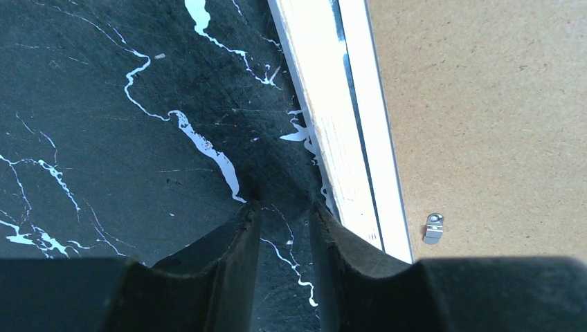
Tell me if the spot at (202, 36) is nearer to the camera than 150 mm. yes
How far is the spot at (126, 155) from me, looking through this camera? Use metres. Somewhere near 0.125 m.
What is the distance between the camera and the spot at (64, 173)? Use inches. About 4.9 in.
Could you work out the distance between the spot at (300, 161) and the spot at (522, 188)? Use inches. ~4.9 in
